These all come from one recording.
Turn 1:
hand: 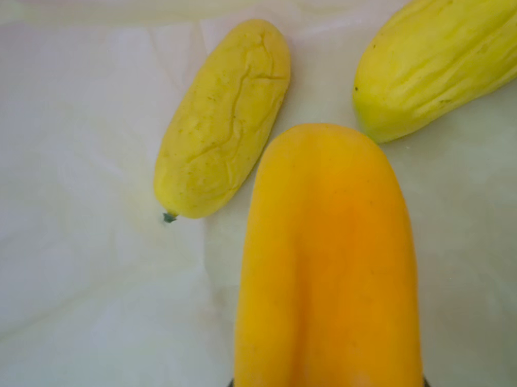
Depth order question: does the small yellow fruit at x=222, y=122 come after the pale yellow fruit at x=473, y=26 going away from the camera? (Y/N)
Y.
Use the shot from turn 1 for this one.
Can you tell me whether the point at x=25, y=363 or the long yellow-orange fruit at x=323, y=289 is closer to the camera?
long yellow-orange fruit at x=323, y=289
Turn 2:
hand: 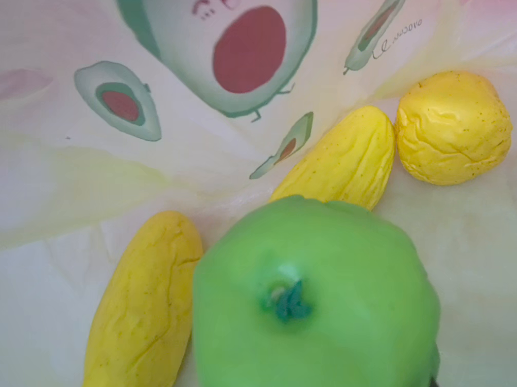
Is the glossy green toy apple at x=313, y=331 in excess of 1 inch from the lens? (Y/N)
Y.
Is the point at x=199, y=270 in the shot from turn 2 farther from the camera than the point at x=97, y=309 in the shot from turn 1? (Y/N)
N.
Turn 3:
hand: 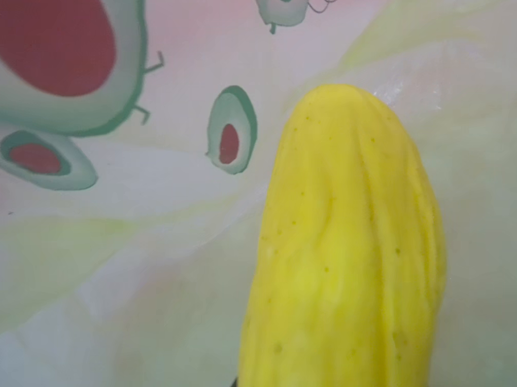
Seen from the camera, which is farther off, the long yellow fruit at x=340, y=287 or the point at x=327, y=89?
point at x=327, y=89
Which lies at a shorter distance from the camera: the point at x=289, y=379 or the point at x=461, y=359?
point at x=289, y=379
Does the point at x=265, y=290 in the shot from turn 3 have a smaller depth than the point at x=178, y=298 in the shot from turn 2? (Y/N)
Y.
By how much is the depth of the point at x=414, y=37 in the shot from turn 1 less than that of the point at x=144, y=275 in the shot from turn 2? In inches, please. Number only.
2.9
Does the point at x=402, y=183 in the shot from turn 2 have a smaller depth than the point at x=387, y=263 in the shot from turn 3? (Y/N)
N.
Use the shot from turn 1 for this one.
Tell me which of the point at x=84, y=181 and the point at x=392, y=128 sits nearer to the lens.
point at x=392, y=128
